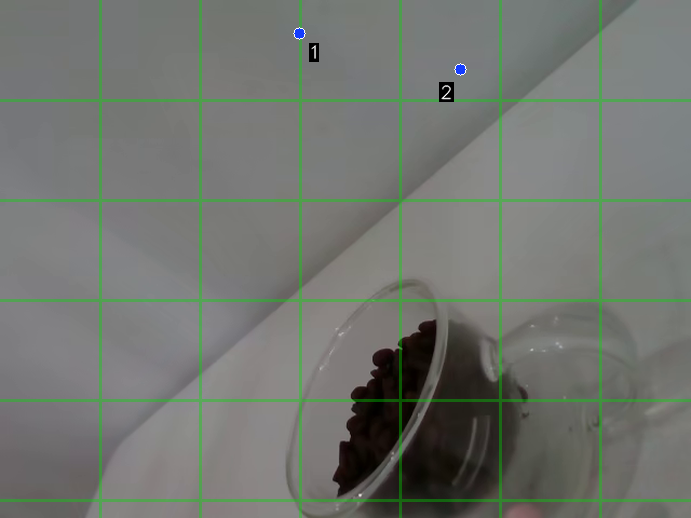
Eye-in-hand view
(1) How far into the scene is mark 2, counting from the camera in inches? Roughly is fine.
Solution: 17 inches
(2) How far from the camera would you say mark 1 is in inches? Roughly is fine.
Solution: 17 inches
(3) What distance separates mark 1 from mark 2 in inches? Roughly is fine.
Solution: 4 inches
